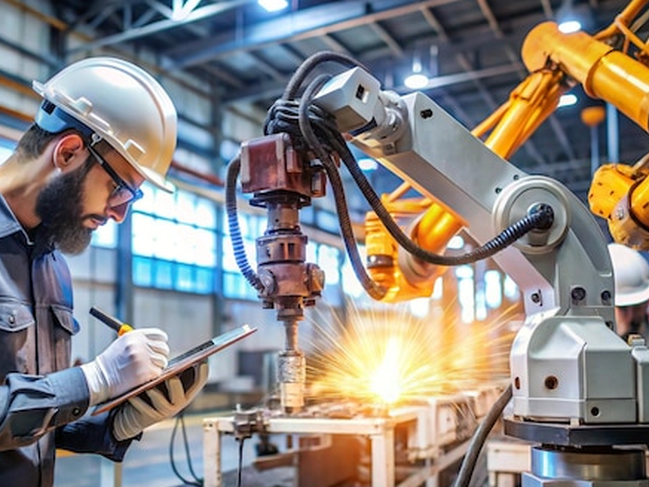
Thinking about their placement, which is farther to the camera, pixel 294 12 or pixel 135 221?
pixel 135 221

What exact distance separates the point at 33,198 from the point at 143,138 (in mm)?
313

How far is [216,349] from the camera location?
1.73 m

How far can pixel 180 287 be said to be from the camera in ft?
45.7

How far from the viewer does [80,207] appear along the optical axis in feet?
5.86

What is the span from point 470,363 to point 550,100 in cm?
306

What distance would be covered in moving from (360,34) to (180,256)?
205 inches

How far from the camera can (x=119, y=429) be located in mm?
1977

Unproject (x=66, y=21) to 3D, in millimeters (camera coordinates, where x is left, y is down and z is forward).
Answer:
(3858, -3317, 10943)

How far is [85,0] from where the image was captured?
429 inches

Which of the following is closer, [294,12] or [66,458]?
[66,458]

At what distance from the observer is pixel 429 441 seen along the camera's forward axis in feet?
11.0

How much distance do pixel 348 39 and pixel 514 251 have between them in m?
10.8

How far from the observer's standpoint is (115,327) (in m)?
1.93

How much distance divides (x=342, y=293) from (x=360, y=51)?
17.6ft

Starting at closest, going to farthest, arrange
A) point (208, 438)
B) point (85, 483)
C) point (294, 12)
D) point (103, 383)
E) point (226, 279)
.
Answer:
point (103, 383) < point (208, 438) < point (85, 483) < point (294, 12) < point (226, 279)

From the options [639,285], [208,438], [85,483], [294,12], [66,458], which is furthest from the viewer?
[294,12]

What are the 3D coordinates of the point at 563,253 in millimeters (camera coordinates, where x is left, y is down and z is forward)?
(-548, 22, 1748)

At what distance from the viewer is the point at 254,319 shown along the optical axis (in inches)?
637

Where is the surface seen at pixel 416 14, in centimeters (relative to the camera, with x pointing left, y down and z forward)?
(-135, -339, 1113)

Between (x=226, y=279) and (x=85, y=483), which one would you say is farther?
(x=226, y=279)

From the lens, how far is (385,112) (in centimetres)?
175

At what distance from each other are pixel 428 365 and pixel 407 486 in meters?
1.26
